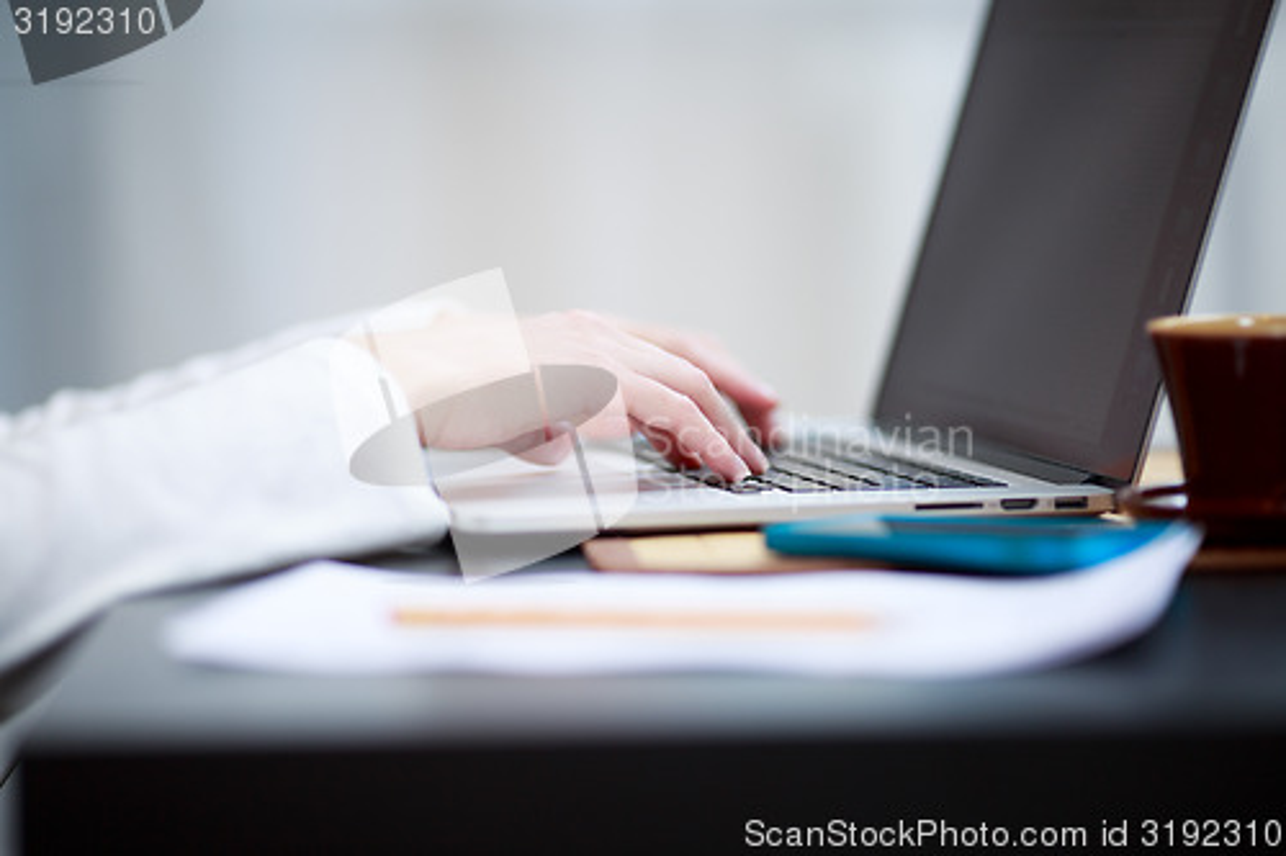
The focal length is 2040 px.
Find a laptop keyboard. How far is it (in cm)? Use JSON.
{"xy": [829, 474], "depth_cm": 84.7}
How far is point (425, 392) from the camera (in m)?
0.813
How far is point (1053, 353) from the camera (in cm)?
90.4
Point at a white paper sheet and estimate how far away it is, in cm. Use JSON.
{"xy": [682, 618], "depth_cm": 58.4}
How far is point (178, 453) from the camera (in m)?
0.699
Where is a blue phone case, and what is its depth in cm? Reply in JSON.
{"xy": [965, 541], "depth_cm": 63.0}
